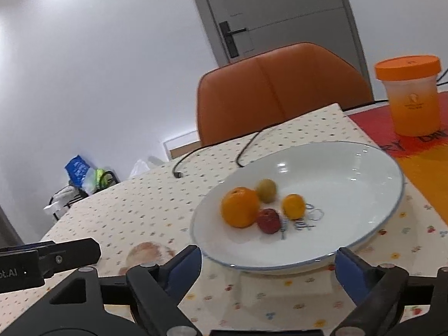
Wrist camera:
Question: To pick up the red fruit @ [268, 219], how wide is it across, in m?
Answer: Approximately 0.022 m.

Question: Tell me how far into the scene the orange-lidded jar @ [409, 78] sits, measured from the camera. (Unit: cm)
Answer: The orange-lidded jar @ [409, 78] sits about 32.2 cm away.

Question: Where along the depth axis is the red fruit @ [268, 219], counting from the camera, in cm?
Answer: Approximately 26.7 cm.

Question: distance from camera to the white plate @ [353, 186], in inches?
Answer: Approximately 11.4 in.

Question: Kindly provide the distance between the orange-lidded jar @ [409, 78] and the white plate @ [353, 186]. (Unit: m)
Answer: About 0.170 m apart.

